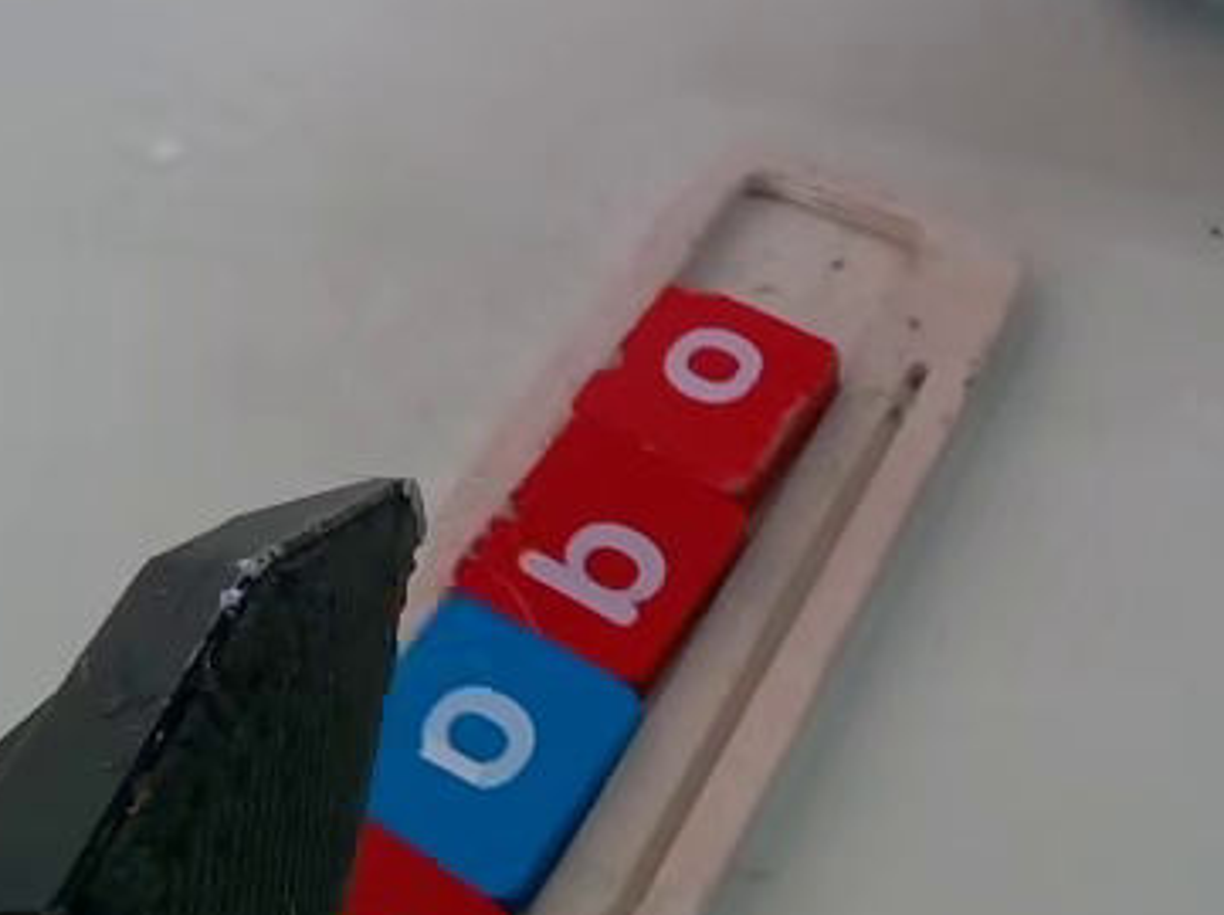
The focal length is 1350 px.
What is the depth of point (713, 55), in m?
0.260
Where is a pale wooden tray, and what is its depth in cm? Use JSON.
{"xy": [886, 279], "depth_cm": 22.7}
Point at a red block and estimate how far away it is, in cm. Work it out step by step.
Location: (720, 388)
Opposite edges: (628, 339), (805, 432)
Apparent size = sqrt((805 - 628)**2 + (432 - 339)**2) = 200 px
Real size ~ 3.2 cm
Distance from the camera = focal length * real size / apparent size = 1350 * 3.2 / 200 = 21.6 cm
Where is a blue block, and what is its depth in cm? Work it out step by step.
Location: (503, 737)
Opposite edges: (422, 853), (548, 644)
Apparent size = sqrt((548 - 422)**2 + (853 - 644)**2) = 244 px
Real size ~ 3.1 cm
Distance from the camera = focal length * real size / apparent size = 1350 * 3.1 / 244 = 17.2 cm
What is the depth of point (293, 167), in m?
0.241
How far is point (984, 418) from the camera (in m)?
0.213
